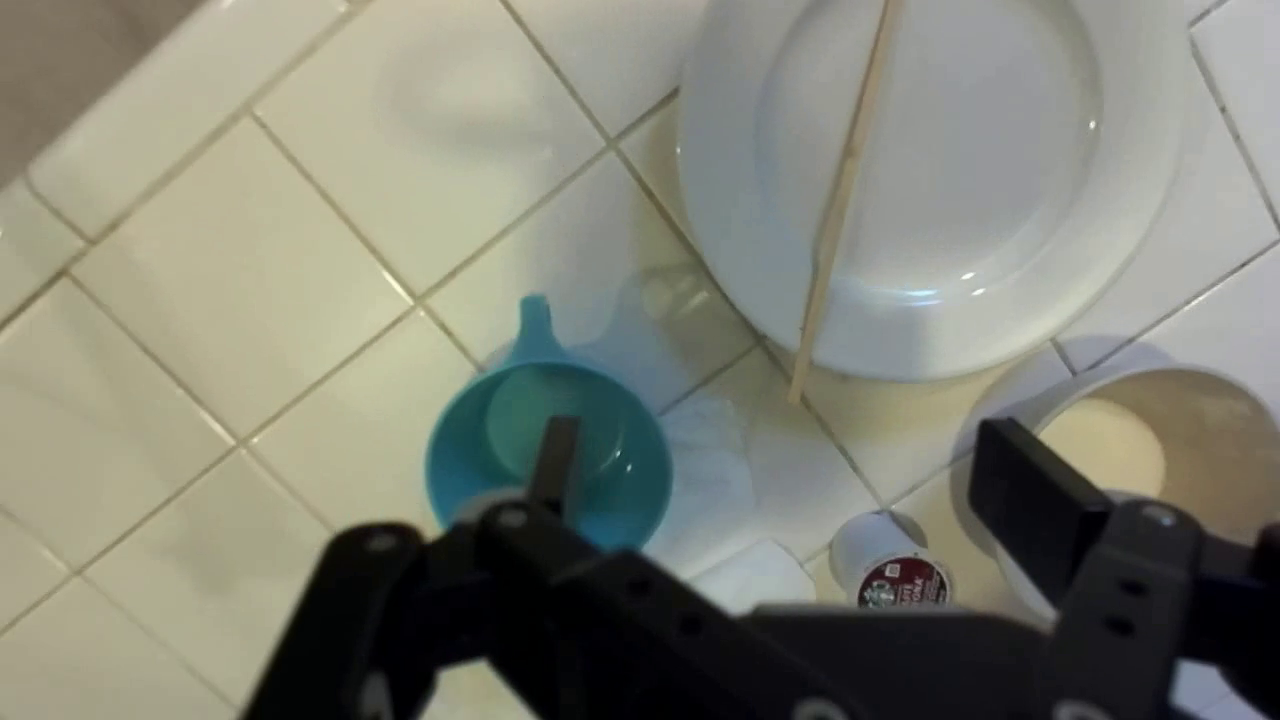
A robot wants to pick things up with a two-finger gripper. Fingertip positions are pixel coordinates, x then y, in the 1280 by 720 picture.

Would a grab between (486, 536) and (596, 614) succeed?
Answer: No

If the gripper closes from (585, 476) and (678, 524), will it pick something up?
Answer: Yes

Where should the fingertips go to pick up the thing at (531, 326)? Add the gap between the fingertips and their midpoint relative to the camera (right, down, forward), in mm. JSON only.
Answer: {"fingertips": [[553, 431], [692, 450]], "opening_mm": 61, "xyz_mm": [-8, 34, 319]}

